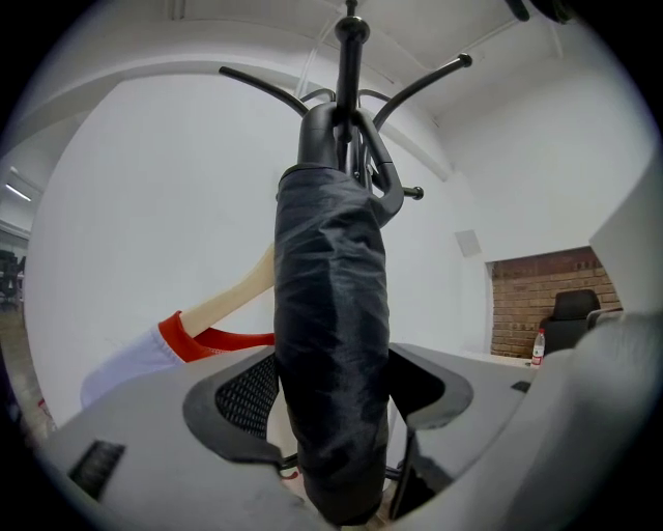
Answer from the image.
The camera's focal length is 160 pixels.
[request] which one closer to camera, the umbrella at pixel (332, 342) or the point at (454, 201)?
[reply] umbrella at pixel (332, 342)
[request] Can you tell how far the point at (456, 204) is from the camera, in cm? Roughly is fine. Leave out the unit.
[reply] 107
[request] Kindly provide the distance between the umbrella at pixel (332, 342) and the point at (292, 122). Answer in cm. Roughly is fine. Leave out the unit.
[reply] 76
[request] Depth reading at the point at (292, 122), in cm? Roughly is fine. Leave out the unit.
[reply] 49
[request] Which is closer to where the photo was taken from, the point at (248, 176) or the point at (420, 210)?
[reply] point at (248, 176)
[request] How far is the point at (399, 272) away from the point at (454, 201), in cm? Roughly is fine. Leave out the unit.
[reply] 105
[request] Looking at this photo, what's the depth of the point at (208, 172), in cm? Roughly is fine. Leave out the unit.
[reply] 34
